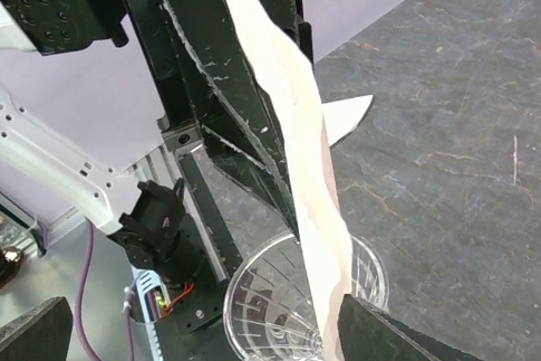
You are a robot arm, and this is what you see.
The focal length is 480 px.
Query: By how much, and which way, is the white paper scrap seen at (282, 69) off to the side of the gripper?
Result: The arm's lateral step to align the jaws with the white paper scrap seen at (282, 69) is 0.9 inches right.
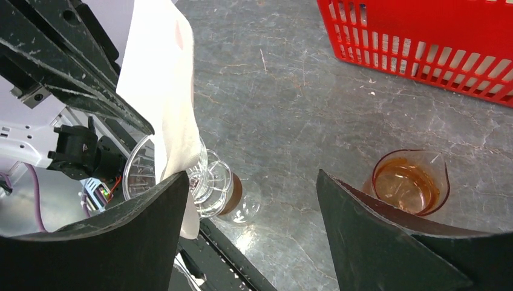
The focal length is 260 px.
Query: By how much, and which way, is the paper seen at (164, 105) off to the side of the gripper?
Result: The arm's lateral step to align the jaws with the paper seen at (164, 105) is 1.8 inches left.
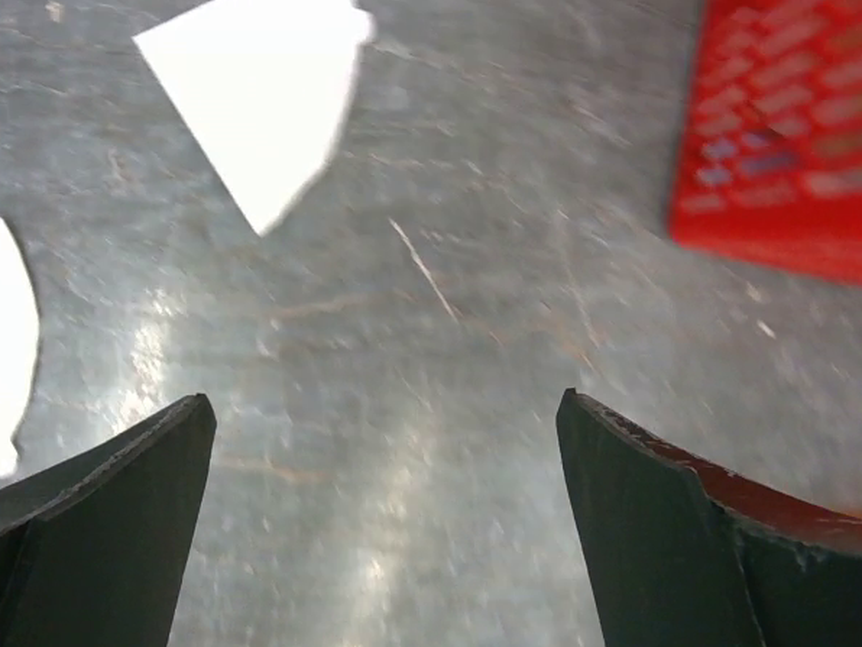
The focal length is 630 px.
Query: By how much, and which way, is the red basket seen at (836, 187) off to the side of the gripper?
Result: The arm's lateral step to align the jaws with the red basket seen at (836, 187) is 7.1 inches right.
